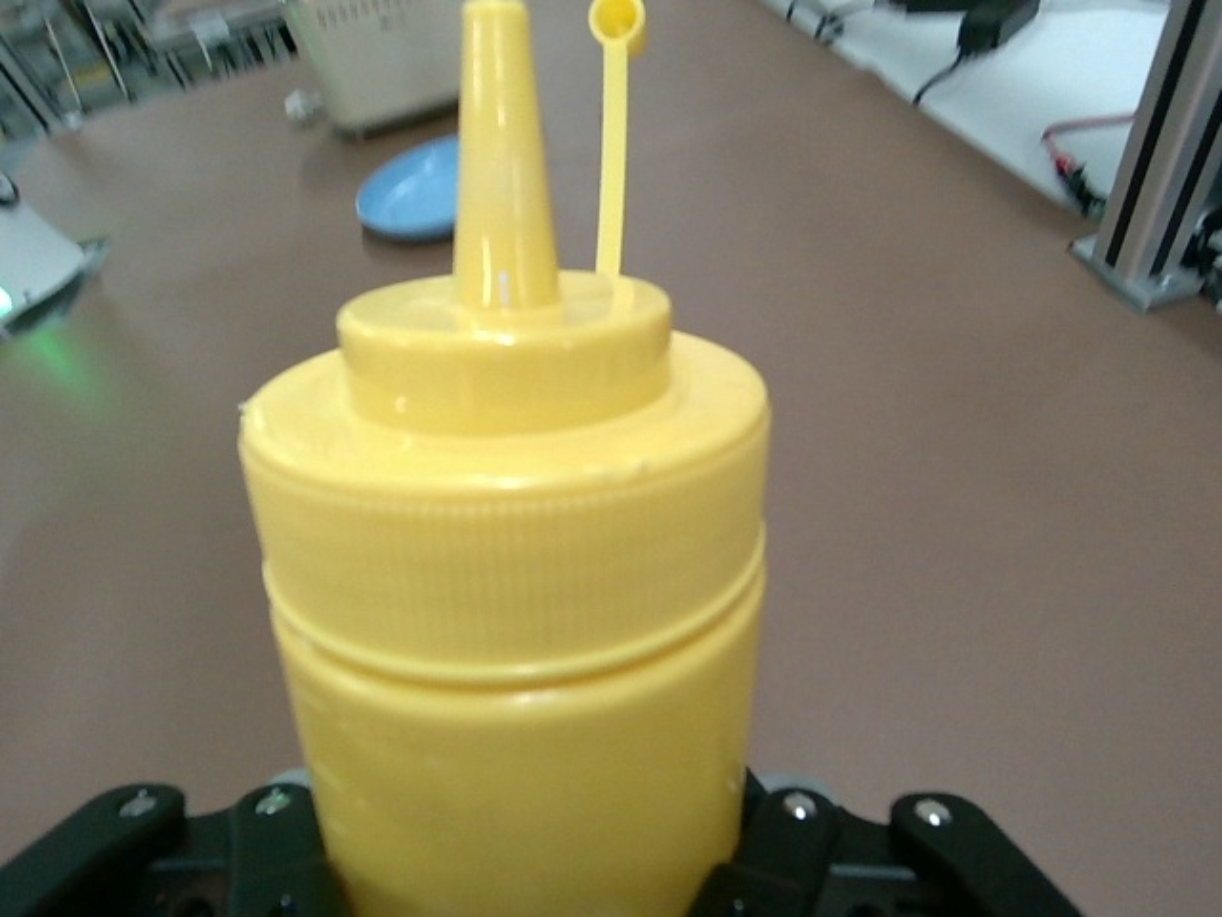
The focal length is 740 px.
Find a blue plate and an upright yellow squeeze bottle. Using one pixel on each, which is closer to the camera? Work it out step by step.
Blue plate: pixel (411, 191), depth ≈ 82.3 cm
Upright yellow squeeze bottle: pixel (518, 575), depth ≈ 6.5 cm
Comparison: 6.5 < 82.3
Answer: upright yellow squeeze bottle
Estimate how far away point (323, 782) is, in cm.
8.3
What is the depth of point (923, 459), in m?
0.443
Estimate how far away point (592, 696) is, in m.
0.071
